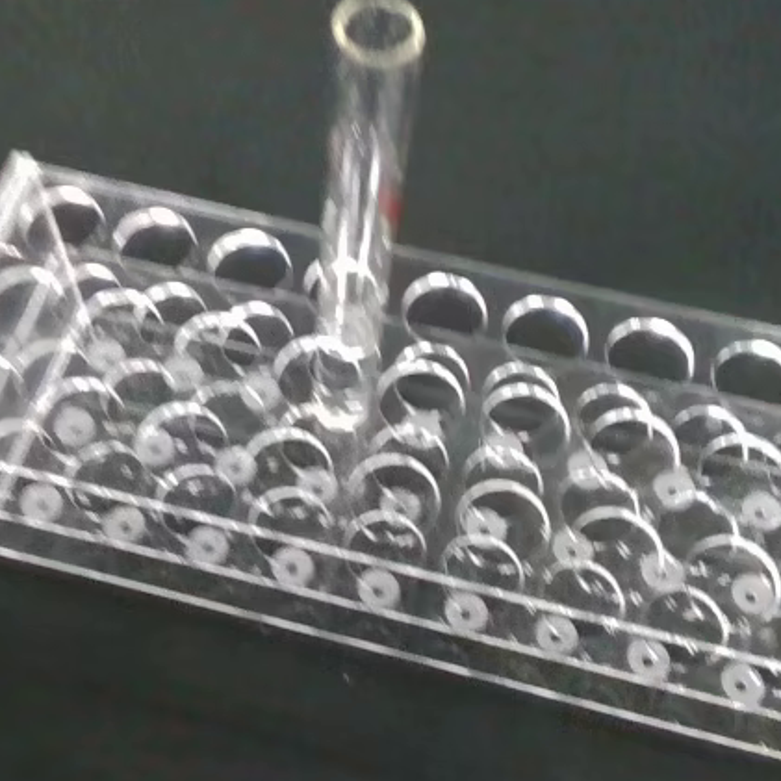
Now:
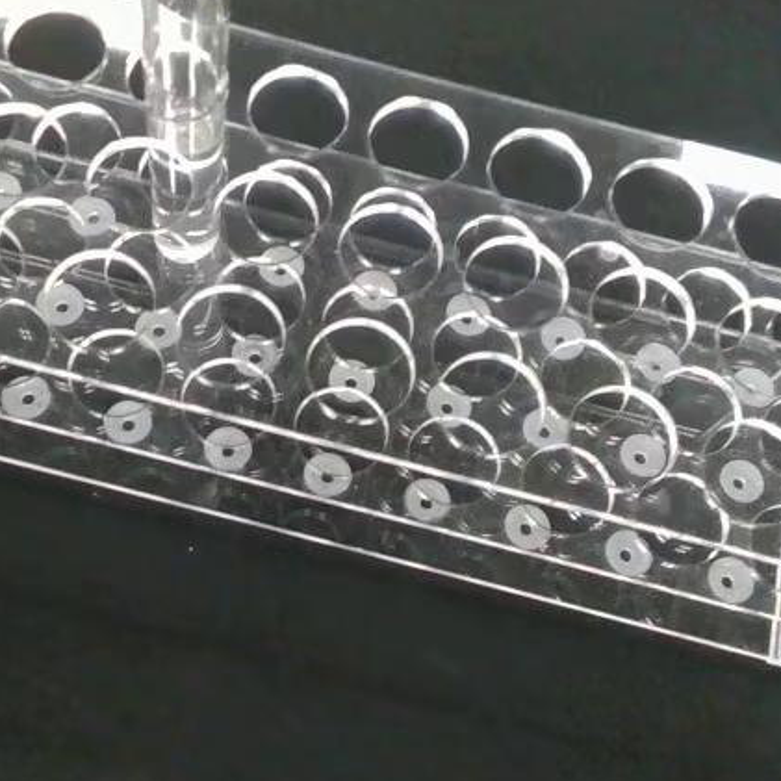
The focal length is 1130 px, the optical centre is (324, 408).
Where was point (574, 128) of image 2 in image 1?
[677, 317]
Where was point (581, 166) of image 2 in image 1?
[685, 349]
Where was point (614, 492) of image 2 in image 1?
[728, 629]
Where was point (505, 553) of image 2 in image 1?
[629, 684]
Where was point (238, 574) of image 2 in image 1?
[390, 700]
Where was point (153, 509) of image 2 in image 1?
[312, 642]
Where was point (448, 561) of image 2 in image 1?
[575, 690]
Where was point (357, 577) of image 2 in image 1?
[495, 705]
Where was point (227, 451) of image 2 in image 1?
[377, 591]
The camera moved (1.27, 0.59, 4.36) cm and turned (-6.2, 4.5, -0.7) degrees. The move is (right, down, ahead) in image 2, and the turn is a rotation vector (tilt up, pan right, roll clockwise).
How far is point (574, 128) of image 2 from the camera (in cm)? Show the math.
Match in image 1: (677, 317)
Lens distortion: small
Corrected for the turn = (677, 317) rotated by (6.2, -4.5, 0.7) degrees = (588, 199)
Parallax in y = 199 - 128 = 71 px
Pixels from centre = 199 - 408 = -209 px
Depth = (focal length * move down - pixels from centre * move ahead) / parallax = (1130 * 0.59 - (-209) * 4.36) / 71 = (666.7 - (-911.24)) / 71 = 1577.94 / 71 = 22.2 cm
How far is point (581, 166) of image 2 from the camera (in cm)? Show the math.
Match in image 1: (685, 349)
Lens distortion: small
Corrected for the turn = (685, 349) rotated by (6.2, -4.5, 0.7) degrees = (594, 232)
Parallax in y = 232 - 166 = 66 px
Pixels from centre = 232 - 408 = -176 px
Depth = (focal length * move down - pixels from centre * move ahead) / parallax = (1130 * 0.59 - (-176) * 4.36) / 66 = (666.7 - (-767.36)) / 66 = 1434.06 / 66 = 21.7 cm
